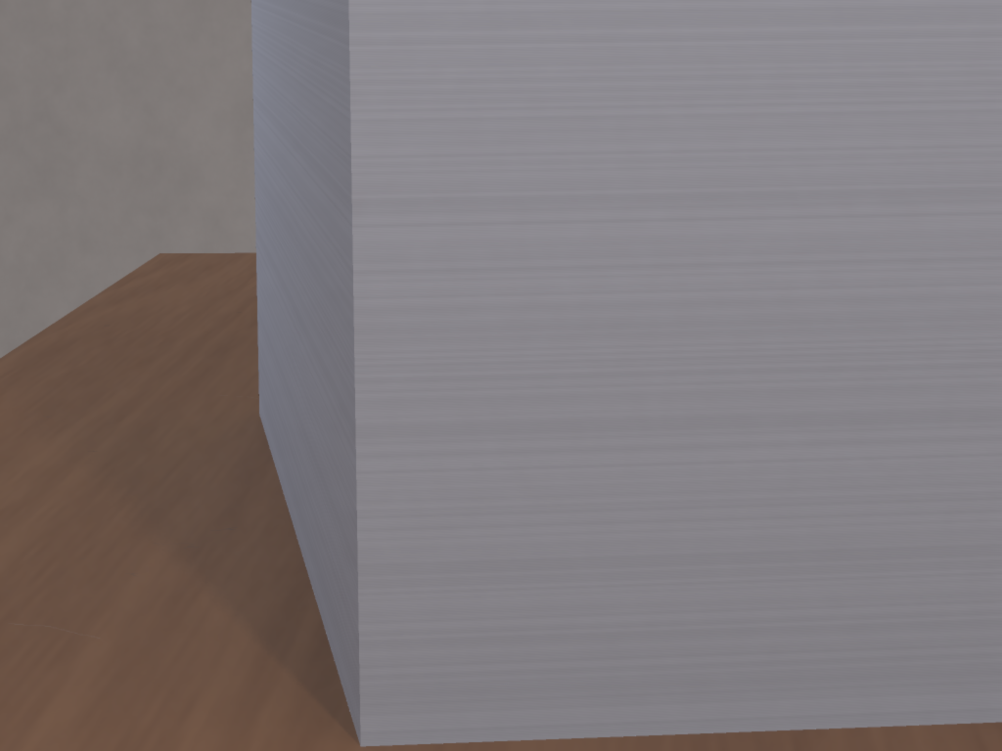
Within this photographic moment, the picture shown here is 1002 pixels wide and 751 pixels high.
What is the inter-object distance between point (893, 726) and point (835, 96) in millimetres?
82

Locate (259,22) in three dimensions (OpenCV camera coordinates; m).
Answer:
(-0.049, -0.072, 0.659)

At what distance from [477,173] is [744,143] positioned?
0.03 metres

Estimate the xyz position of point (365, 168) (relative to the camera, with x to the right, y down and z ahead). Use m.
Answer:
(-0.017, -0.026, 0.406)

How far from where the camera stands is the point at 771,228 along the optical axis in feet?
1.35

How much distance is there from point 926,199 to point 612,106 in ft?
0.14

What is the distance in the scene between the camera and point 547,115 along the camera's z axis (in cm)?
40.8

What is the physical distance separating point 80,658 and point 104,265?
3.45 metres

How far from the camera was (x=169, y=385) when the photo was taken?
0.76 meters

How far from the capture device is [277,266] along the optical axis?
61.0cm

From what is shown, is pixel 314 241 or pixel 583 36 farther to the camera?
pixel 314 241

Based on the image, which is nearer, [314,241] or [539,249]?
[539,249]

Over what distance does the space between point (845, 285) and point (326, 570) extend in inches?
4.06

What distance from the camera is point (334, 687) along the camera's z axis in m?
0.45

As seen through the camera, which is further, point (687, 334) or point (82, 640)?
point (82, 640)

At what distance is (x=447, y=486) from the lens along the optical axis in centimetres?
41.2

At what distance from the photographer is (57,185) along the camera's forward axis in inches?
153.31

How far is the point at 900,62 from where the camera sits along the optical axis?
41.2 centimetres

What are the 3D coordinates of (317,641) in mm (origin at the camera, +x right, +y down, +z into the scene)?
(-27, 39, 478)

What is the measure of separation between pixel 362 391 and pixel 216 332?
454 mm

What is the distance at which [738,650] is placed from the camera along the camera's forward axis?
0.42 metres
